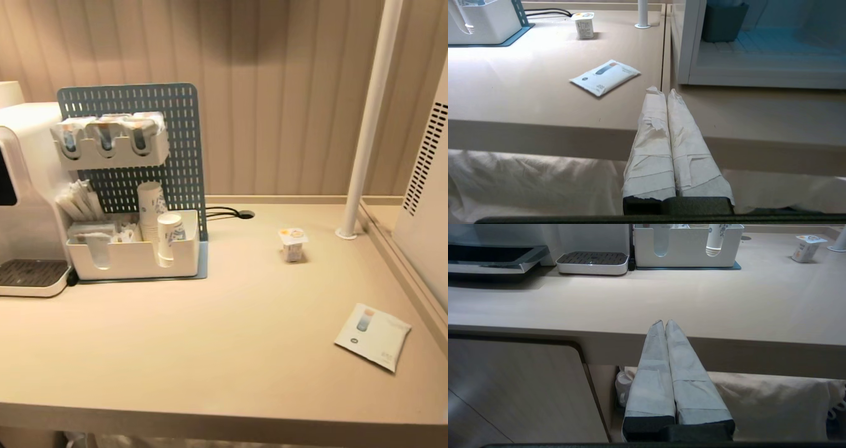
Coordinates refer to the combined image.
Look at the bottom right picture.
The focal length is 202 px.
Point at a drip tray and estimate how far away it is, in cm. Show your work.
Pixel: (593, 263)
Edges: (556, 261), (627, 264)
Size in the image = √((627 − 556)² + (264 − 261)²) = 71 px
Actual size ≈ 19.0 cm
Distance = focal length × actual size ÷ size in the image = 202 × 19.0 ÷ 71 = 54.1 cm
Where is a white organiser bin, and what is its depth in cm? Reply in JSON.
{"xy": [687, 253], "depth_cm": 54.4}
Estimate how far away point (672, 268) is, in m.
0.574
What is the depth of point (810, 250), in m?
0.587
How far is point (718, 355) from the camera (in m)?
0.382
